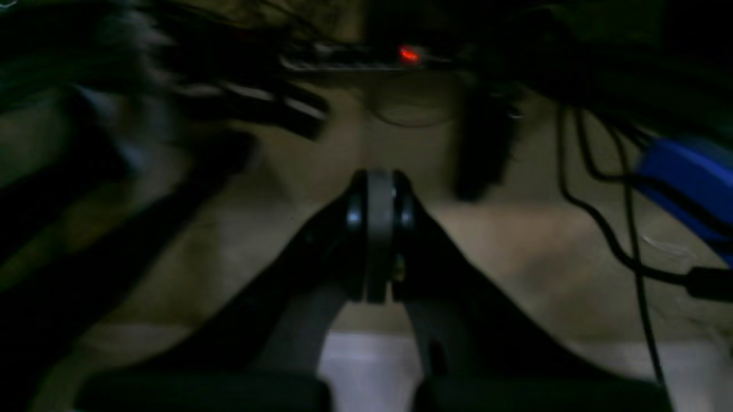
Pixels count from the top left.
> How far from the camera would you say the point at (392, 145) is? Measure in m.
0.873 metres.
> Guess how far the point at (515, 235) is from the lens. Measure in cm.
Looks like 99.2 centimetres.
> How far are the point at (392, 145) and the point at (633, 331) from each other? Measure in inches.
Around 46.9 inches.
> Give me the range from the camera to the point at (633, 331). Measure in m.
Approximately 1.183 metres.
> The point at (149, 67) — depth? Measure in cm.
Its depth is about 74.6 centimetres.
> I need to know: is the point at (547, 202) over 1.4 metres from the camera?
no
